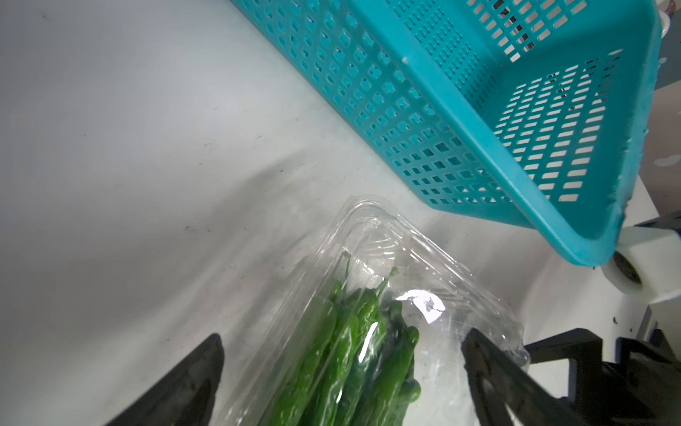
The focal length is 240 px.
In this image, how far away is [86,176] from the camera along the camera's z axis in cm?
13.0

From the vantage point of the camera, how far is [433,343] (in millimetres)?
198

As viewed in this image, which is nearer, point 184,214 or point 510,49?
point 184,214

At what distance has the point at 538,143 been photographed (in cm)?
18.0

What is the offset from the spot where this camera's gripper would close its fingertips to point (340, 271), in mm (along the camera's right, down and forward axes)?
(1, -7, 81)

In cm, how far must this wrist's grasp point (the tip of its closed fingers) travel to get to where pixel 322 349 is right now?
4.8

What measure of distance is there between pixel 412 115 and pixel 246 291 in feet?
0.463

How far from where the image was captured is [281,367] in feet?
0.507

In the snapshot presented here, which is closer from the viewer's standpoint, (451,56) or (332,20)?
(332,20)

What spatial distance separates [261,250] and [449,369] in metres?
0.182

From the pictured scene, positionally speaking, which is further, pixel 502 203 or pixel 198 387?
pixel 502 203

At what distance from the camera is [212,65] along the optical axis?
16.2 cm

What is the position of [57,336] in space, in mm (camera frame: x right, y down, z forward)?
(-141, 60, 119)

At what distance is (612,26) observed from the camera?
7.89 inches

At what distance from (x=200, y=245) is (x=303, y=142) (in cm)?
9.5

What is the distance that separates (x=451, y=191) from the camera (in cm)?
16.4

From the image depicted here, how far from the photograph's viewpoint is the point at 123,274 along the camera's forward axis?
13.1 centimetres

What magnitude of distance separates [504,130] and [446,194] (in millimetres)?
106

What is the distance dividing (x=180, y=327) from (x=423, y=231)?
0.186 metres

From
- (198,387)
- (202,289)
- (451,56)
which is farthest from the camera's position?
(451,56)

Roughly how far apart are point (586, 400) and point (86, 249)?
1.054ft

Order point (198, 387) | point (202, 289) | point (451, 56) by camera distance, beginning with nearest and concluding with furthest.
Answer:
1. point (198, 387)
2. point (202, 289)
3. point (451, 56)

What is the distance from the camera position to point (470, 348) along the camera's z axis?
0.091 metres

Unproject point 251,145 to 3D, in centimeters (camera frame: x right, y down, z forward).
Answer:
(-6.0, -4.1, 16.4)

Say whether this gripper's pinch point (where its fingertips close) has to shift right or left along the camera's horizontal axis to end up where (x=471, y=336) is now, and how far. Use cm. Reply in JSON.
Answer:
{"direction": "right", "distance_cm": 5.0}

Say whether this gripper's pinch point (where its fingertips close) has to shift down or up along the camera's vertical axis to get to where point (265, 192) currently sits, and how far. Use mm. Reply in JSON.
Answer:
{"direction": "up", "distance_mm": 61}

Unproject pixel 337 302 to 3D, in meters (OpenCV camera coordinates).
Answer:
(-0.001, 0.060, 0.162)
